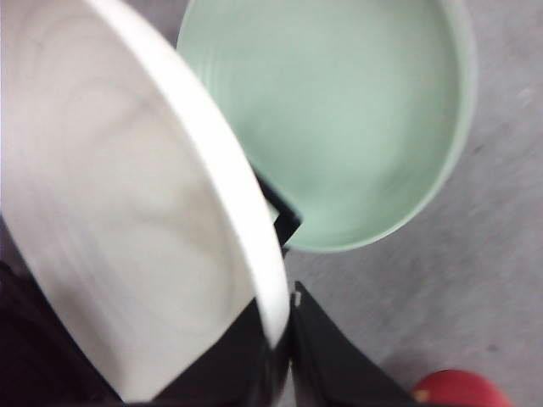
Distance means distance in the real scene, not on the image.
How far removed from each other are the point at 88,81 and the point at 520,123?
0.422 metres

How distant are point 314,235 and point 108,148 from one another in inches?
6.65

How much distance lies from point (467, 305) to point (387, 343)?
3.22 inches

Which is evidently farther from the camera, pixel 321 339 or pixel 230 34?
pixel 230 34

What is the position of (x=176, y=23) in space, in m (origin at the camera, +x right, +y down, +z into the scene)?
(-0.101, -0.172, 0.371)

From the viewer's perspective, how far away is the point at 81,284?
22.6 centimetres

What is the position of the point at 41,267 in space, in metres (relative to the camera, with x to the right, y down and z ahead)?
(-0.146, 0.039, 0.235)

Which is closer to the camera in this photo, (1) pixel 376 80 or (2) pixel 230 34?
(1) pixel 376 80

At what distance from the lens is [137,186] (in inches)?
5.89

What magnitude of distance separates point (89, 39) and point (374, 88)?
0.551 ft

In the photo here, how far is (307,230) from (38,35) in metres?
0.199

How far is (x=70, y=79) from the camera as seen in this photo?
0.145 metres

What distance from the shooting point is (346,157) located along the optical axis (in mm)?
268

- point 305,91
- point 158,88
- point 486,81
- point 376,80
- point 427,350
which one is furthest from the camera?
point 486,81

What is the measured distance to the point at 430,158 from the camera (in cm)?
22.8

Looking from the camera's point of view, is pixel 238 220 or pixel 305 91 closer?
pixel 238 220

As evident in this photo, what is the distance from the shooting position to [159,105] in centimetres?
12.4

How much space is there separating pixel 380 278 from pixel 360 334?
5.0 cm

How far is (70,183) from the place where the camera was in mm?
187

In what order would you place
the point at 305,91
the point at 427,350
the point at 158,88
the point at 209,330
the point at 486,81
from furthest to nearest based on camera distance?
the point at 486,81
the point at 427,350
the point at 305,91
the point at 209,330
the point at 158,88

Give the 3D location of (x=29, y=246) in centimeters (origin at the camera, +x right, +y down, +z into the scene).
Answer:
(-15.4, 2.7, 23.6)

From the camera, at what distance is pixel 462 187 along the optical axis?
37.0 cm

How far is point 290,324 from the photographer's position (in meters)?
0.104
